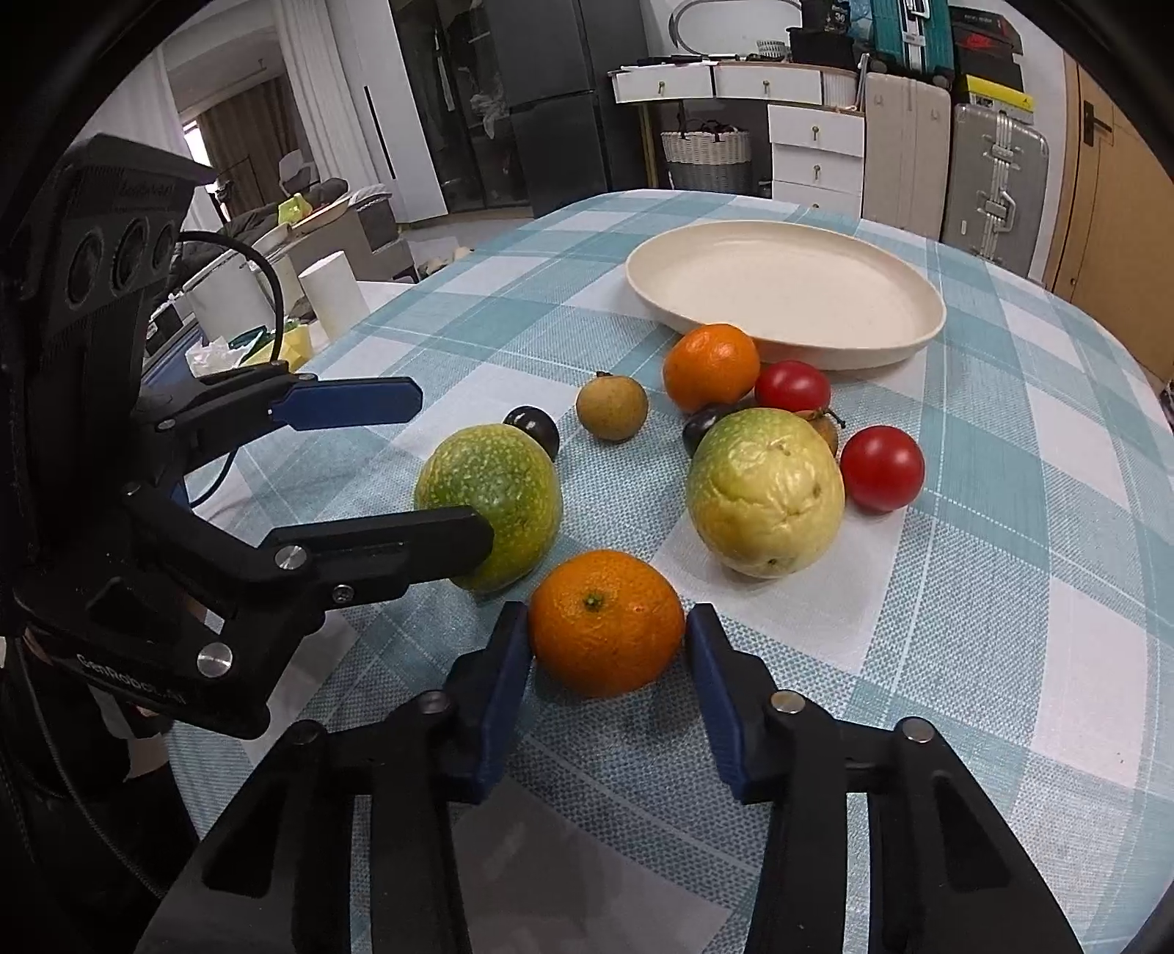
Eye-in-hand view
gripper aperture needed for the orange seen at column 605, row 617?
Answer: Something like 0.04 m.
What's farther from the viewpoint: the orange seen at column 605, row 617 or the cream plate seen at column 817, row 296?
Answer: The cream plate, by depth.
